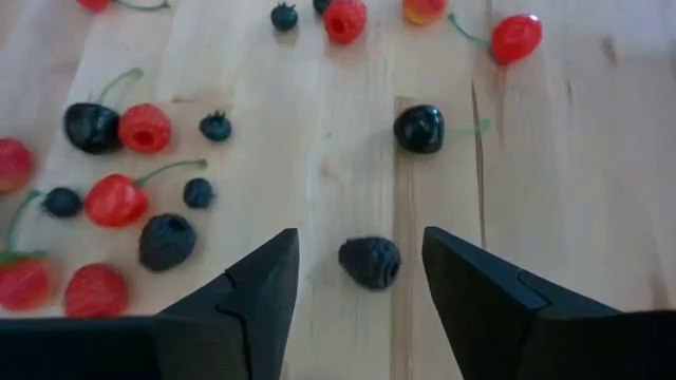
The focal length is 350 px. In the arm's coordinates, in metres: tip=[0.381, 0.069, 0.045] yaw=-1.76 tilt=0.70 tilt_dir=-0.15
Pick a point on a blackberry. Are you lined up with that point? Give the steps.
Blackberry: pixel (370, 262)
Going straight down, the gripper lands at: (363, 262)
Gap right in the picture ≈ 0.003 m
Gap up in the picture ≈ 0.000 m
Picture right, in the arm's axes = (cos(yaw), sin(yaw)) = (cos(-1.76), sin(-1.76)) = (-0.188, -0.982)
Picture up, in the arm's axes = (-sin(yaw), cos(yaw)) = (0.982, -0.188)
Move = gap right · picture right + gap up · picture up = 0.003 · (-0.188, -0.982) + 0.000 · (0.982, -0.188) = (-0.001, -0.003) m
New position = tip + move = (0.381, 0.069) + (-0.001, -0.003) = (0.380, 0.066) m
Distance to move = √((-0.001)² + (-0.003)²) = 0.003 m
Lined up (within 0.02 m)? 0.003 < 0.02, so yes
